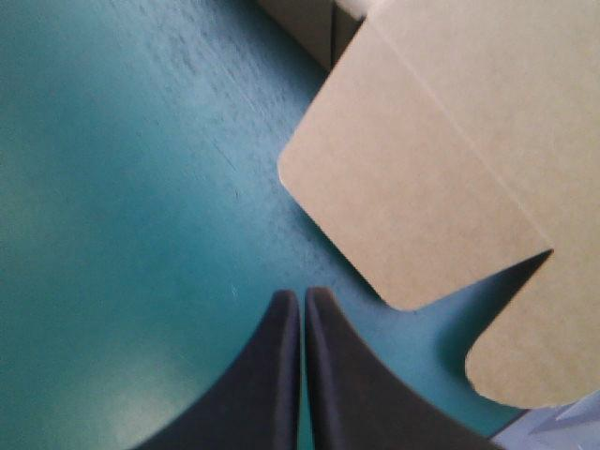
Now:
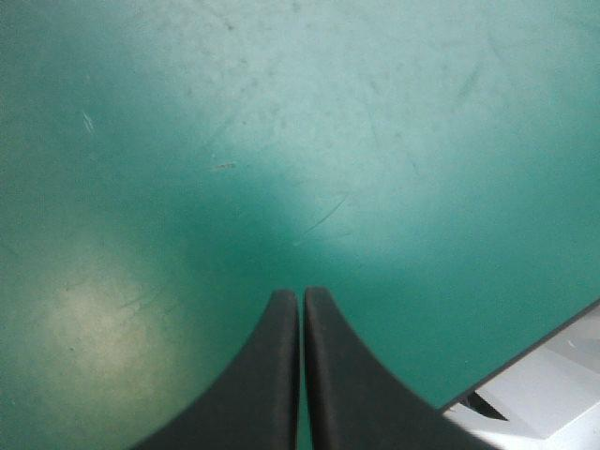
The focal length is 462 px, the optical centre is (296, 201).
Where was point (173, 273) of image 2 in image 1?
hidden
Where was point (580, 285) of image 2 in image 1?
hidden
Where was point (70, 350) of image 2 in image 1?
hidden
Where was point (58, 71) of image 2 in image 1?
[221, 265]
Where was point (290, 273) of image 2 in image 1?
hidden
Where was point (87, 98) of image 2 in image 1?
[234, 278]
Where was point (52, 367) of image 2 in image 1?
hidden
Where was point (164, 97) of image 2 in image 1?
[274, 276]
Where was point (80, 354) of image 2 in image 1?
hidden
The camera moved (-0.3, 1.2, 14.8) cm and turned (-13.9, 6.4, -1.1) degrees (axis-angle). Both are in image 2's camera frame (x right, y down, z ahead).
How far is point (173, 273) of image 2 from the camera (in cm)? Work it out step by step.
Same point in image 1: hidden, so can't triangulate
Depth by eye: about 17.5 cm
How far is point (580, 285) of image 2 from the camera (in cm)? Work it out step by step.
Same point in image 1: hidden, so can't triangulate
Depth by eye: about 18.7 cm
